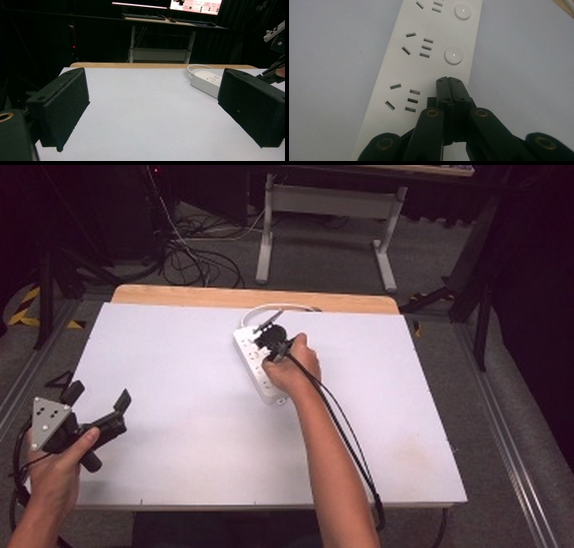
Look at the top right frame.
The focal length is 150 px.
**What would you say the width of the round button located at (453, 54) is?**
It's about 14 millimeters across.

**How far away does the round button located at (453, 54) sit from the point where this was shot?**
The depth is 120 millimeters.

